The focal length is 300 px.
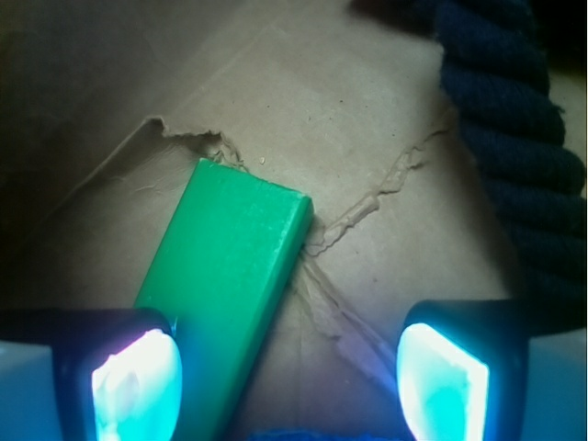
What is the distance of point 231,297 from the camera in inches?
2.48

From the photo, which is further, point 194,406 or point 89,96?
point 89,96

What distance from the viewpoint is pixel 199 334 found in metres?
0.063

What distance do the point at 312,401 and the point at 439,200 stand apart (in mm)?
57

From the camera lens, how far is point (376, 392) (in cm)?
6.7

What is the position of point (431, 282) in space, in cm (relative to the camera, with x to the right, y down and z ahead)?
(3.6, 1.4, 7.1)

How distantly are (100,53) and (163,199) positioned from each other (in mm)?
47

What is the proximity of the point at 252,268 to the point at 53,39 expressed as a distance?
82 mm

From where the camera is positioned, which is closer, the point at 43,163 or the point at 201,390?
the point at 201,390

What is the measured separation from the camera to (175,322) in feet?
0.212

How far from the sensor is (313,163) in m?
0.081

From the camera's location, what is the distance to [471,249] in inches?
2.78

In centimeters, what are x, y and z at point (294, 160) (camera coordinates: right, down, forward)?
(0.4, -1.7, 8.2)

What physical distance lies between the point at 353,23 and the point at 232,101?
0.043 metres

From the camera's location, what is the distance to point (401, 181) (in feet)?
0.252

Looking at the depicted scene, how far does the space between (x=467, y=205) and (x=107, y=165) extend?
0.323ft

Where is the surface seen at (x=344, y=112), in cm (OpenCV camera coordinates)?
(1.8, -3.1, 8.3)

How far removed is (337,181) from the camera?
7.9cm

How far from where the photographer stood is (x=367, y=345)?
69 mm

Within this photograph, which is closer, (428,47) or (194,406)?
(194,406)
